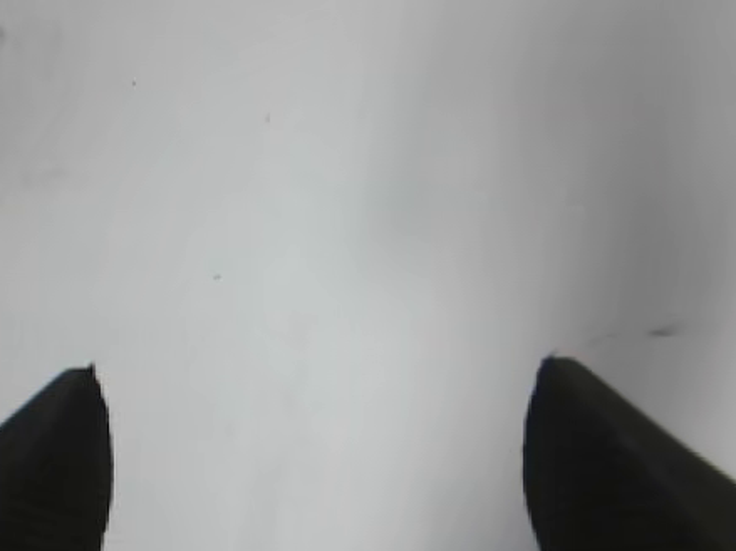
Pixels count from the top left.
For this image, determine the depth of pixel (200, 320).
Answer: 34.5 centimetres
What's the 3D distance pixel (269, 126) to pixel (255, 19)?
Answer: 4.2 centimetres
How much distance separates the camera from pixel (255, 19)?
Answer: 32.0 centimetres
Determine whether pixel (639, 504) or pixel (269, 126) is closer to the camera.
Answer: pixel (639, 504)
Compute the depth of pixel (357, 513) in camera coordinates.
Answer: 34.8 centimetres
